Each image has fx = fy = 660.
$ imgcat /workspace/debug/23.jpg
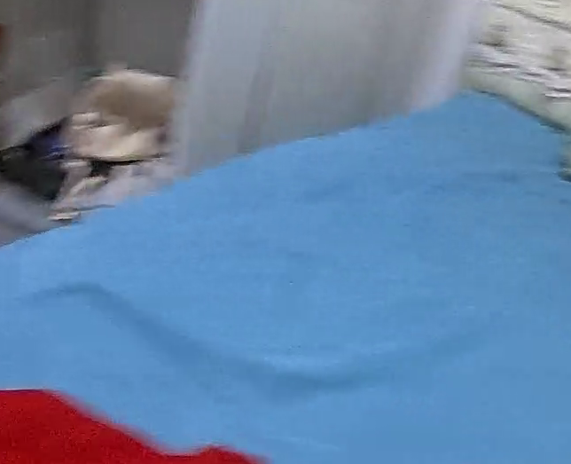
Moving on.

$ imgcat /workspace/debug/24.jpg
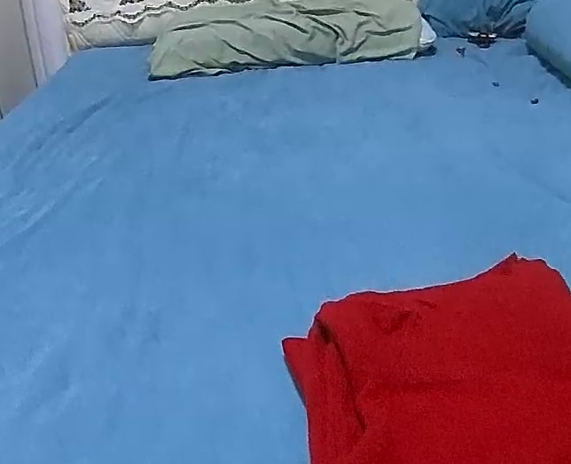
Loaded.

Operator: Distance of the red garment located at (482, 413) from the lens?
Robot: Approx. 38.2 cm
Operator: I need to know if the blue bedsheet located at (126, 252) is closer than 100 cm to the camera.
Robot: Yes
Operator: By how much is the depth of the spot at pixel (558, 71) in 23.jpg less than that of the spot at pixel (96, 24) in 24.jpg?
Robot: 34.2 cm
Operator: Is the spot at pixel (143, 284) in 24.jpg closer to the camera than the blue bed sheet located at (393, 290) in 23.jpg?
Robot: No
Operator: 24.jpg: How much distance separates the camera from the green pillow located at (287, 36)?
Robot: Approx. 141.4 cm
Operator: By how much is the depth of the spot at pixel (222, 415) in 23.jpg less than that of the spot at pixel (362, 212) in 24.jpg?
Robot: 39.5 cm
